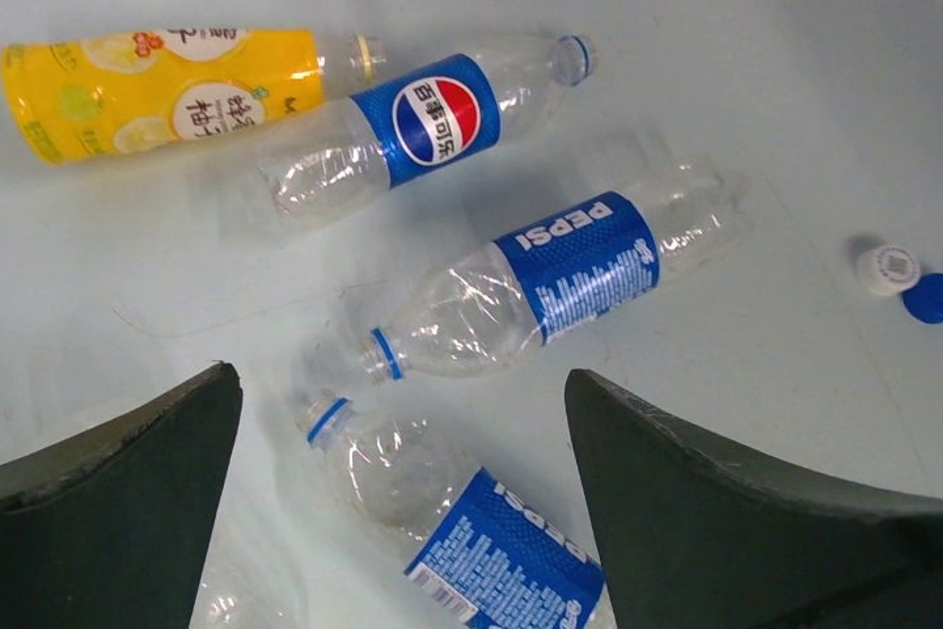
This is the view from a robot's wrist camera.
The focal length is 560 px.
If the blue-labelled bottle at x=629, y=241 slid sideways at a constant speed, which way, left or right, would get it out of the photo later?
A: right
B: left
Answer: B
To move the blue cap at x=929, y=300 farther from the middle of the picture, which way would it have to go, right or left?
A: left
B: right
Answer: B
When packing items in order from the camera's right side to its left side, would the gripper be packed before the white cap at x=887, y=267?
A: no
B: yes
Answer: A
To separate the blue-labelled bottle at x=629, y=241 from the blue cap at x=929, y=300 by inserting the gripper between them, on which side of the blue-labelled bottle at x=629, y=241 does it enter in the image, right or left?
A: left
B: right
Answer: B
